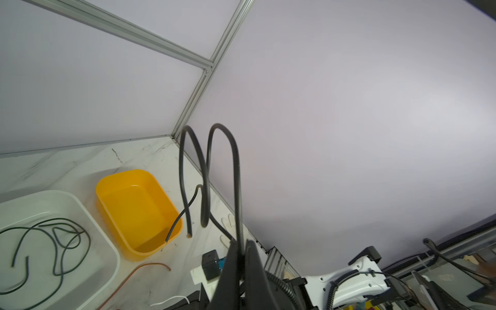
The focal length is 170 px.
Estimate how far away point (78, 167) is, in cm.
52.1
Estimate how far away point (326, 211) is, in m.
0.68
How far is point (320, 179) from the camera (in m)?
0.67
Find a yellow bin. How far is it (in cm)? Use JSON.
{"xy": [138, 211], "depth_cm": 54.0}
